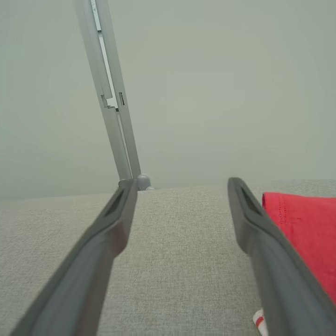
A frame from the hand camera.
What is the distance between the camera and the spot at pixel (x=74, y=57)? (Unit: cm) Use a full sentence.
The distance from the camera to the spot at pixel (x=74, y=57) is 59.0 cm.
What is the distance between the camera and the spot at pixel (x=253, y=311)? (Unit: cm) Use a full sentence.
The distance from the camera to the spot at pixel (x=253, y=311) is 20.0 cm.
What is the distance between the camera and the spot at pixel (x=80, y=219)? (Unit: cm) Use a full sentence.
The distance from the camera to the spot at pixel (x=80, y=219) is 36.0 cm.
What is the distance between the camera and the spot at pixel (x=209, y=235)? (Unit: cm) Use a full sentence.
The distance from the camera to the spot at pixel (x=209, y=235) is 29.2 cm.
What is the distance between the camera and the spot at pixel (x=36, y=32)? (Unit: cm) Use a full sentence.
The distance from the camera to the spot at pixel (x=36, y=32) is 56.8 cm.
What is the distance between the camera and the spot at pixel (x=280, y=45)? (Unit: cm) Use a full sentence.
The distance from the camera to the spot at pixel (x=280, y=45) is 54.6 cm.
